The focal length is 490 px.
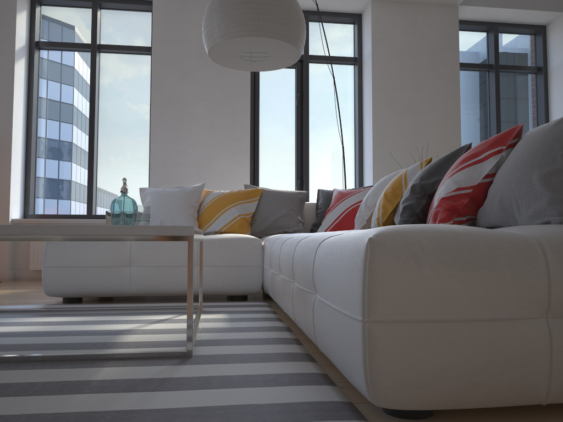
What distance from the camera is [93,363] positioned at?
4.99ft

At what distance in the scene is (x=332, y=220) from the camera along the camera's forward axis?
3621mm

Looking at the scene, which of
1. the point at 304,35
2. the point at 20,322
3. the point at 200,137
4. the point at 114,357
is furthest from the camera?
the point at 200,137

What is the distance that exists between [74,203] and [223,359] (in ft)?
13.7

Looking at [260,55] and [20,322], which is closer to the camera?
[20,322]

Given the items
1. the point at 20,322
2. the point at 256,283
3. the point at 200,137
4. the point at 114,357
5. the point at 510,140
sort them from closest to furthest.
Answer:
the point at 114,357 < the point at 510,140 < the point at 20,322 < the point at 256,283 < the point at 200,137

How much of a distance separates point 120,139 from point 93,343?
12.6 feet

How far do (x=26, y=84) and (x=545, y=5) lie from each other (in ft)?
18.9

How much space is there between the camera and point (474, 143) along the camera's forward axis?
583 centimetres

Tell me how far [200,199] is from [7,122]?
2.26m

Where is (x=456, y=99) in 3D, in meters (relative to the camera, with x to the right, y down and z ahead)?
(1.92, -1.22, 5.33)

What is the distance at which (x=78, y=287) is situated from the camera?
297 centimetres

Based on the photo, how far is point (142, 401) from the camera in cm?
116

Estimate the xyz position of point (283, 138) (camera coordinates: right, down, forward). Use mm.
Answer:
(28, -821, 5537)

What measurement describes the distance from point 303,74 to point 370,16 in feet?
3.09

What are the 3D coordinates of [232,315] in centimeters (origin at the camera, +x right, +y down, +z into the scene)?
(-25, 53, 248)

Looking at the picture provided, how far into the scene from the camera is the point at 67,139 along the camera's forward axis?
17.2 feet

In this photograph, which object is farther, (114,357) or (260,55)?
(260,55)

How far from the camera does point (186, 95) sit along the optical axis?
4955 mm

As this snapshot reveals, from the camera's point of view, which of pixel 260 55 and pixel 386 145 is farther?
pixel 386 145

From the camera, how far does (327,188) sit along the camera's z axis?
5.57 m

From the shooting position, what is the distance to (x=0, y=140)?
4.70 metres

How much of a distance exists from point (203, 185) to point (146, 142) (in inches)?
68.1
